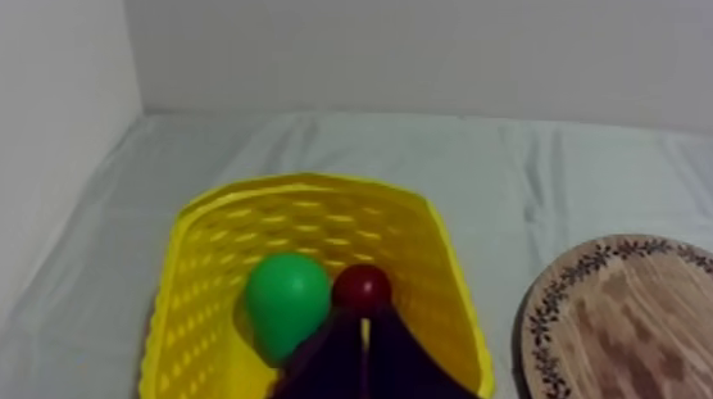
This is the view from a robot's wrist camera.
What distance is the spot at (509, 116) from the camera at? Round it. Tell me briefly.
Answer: Around 69 cm.
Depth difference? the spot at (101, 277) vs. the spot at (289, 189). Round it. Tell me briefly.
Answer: Around 7 cm, I think.
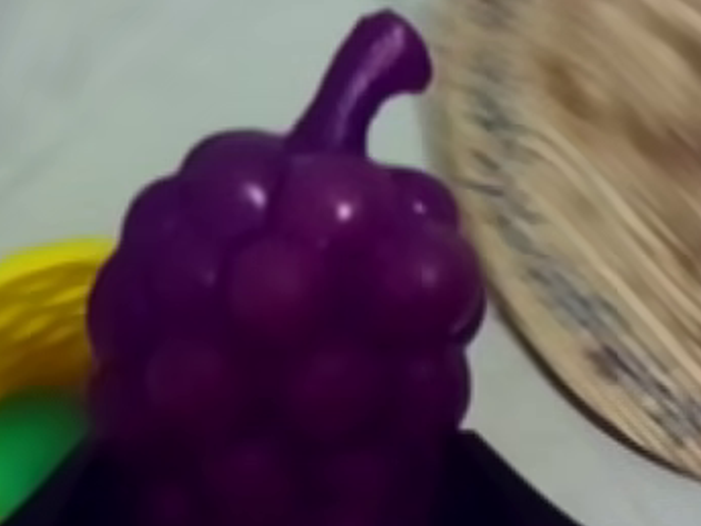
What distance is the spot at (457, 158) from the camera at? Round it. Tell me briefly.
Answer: Around 32 cm.
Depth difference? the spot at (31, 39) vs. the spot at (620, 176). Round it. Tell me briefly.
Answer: Around 5 cm, I think.
